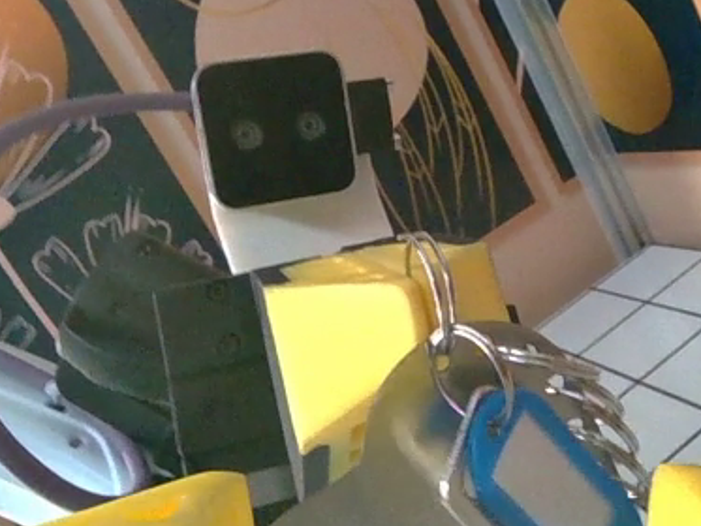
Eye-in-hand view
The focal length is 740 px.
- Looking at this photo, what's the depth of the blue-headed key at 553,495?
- The depth is 11.2 centimeters.
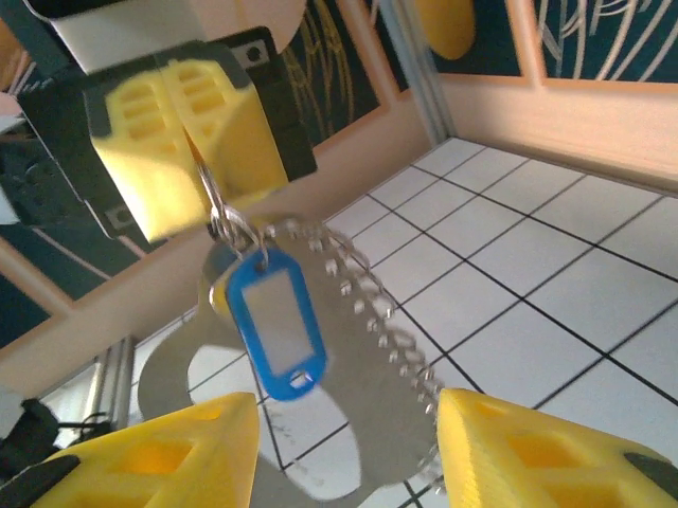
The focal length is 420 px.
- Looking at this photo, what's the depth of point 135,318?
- The depth is 77.4 centimeters.
